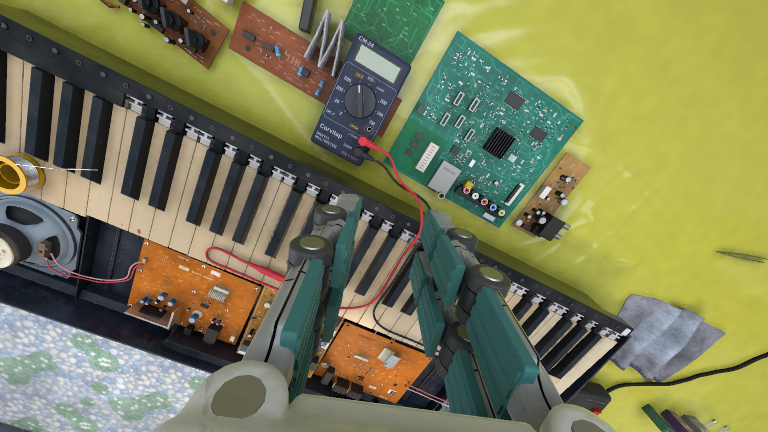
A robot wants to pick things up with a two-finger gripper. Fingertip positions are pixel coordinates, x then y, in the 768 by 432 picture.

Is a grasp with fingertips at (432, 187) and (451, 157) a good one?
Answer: No

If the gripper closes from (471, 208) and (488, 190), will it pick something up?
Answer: Yes

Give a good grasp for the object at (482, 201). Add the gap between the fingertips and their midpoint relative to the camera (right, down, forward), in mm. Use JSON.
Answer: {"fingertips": [[472, 211], [489, 189]], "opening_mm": 36, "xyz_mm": [129, -21, 367]}

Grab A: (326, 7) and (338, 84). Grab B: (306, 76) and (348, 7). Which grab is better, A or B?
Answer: B

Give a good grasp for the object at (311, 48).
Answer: [[315, 75], [349, 17]]

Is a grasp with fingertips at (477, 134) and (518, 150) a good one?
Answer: Yes

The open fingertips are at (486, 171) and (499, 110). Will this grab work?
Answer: Yes

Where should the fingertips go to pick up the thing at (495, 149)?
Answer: [[482, 132], [513, 152]]

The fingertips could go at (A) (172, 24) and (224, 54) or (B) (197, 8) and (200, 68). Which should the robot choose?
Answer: B

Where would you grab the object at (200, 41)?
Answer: [[179, 54], [223, 29]]

